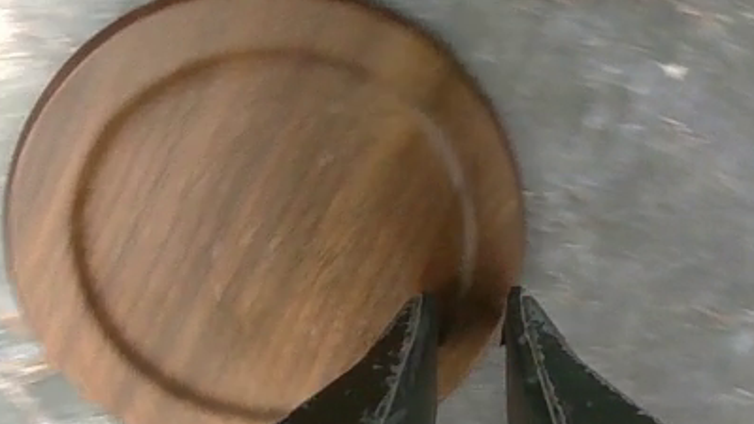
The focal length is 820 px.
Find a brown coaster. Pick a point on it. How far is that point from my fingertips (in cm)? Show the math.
Where the fingertips would meet: pixel (471, 313), depth ≈ 15.0 cm
Brown coaster: pixel (264, 179), depth ≈ 14.5 cm
Ahead = object depth - fingertip depth = 14.5 - 15.0 = -0.5 cm
Right of the fingertips ≈ -3.7 cm
Down from the fingertips ≈ -2.4 cm
Total distance = √(ahead² + right² + down²) = √((-0.5)² + (-3.7)² + (-2.4)²) = 4.4 cm
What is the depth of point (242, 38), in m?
0.138
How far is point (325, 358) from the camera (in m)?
0.157
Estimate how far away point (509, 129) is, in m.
0.152
